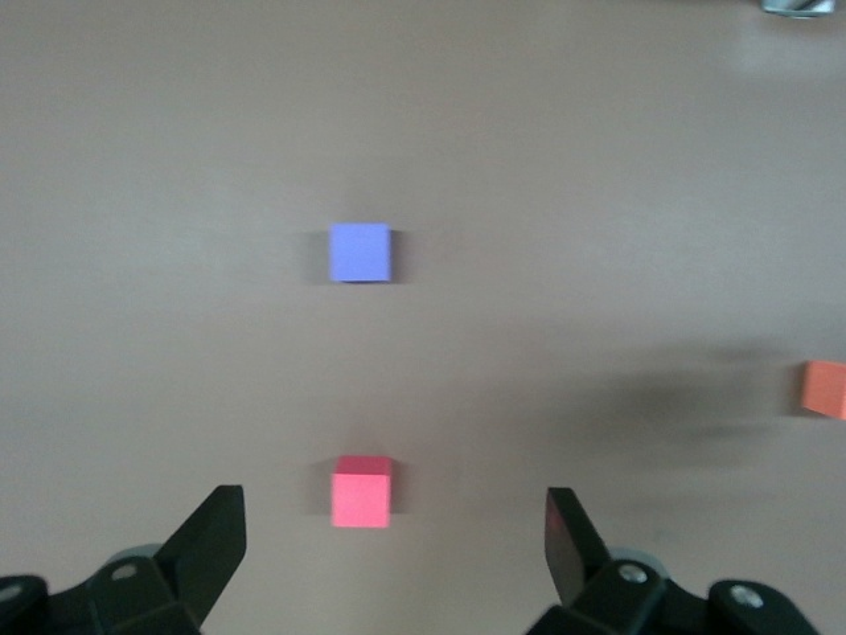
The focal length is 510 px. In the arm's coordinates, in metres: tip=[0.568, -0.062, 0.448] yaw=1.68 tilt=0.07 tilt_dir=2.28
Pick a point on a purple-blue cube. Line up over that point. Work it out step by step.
Purple-blue cube: pixel (360, 245)
Where the gripper would land: (398, 356)
Error right in the picture ≈ -0.038 m
Error up in the picture ≈ 0.127 m
Picture right, in the arm's axes = (cos(yaw), sin(yaw)) = (cos(1.68), sin(1.68)) = (-0.109, 0.994)
Picture up, in the arm's axes = (-sin(yaw), cos(yaw)) = (-0.994, -0.109)
Move = error right × picture right + error up × picture up = -0.038 × (-0.109, 0.994) + 0.127 × (-0.994, -0.109) = (-0.122, -0.052) m
Goal = tip + move = (0.568, -0.062) + (-0.122, -0.052) = (0.446, -0.114) m
Distance to move = √((-0.122)² + (-0.052)²) = 0.133 m
Already lined up (within 0.02 m)? 0.133 ≥ 0.02, so no
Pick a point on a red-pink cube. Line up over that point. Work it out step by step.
Red-pink cube: pixel (360, 476)
Where the gripper would land: (398, 356)
Error right in the picture ≈ -0.045 m
Error up in the picture ≈ -0.128 m
Picture right, in the arm's axes = (cos(yaw), sin(yaw)) = (cos(1.68), sin(1.68)) = (-0.109, 0.994)
Picture up, in the arm's axes = (-sin(yaw), cos(yaw)) = (-0.994, -0.109)
Move = error right × picture right + error up × picture up = -0.045 × (-0.109, 0.994) + (-0.128) × (-0.994, -0.109) = (0.132, -0.031) m
Goal = tip + move = (0.568, -0.062) + (0.132, -0.031) = (0.700, -0.093) m
Distance to move = √(0.132² + (-0.031)²) = 0.136 m
Already lined up (within 0.02 m)? 0.136 ≥ 0.02, so no
